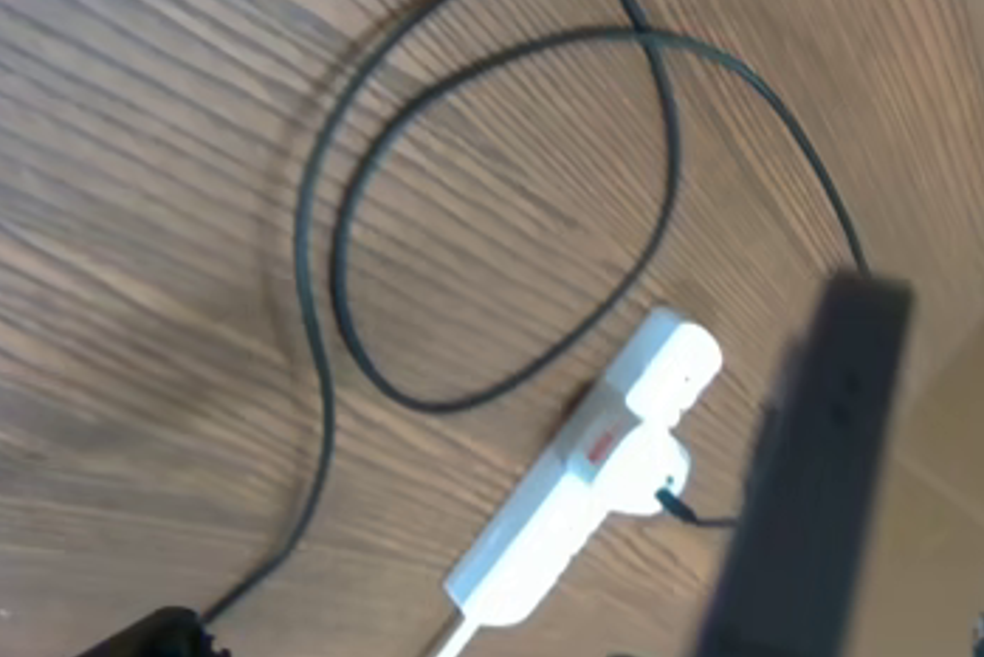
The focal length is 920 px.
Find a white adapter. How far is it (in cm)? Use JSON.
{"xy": [616, 458], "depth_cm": 47.2}
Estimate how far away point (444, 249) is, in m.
0.395
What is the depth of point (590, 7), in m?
0.378
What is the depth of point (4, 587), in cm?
34.3
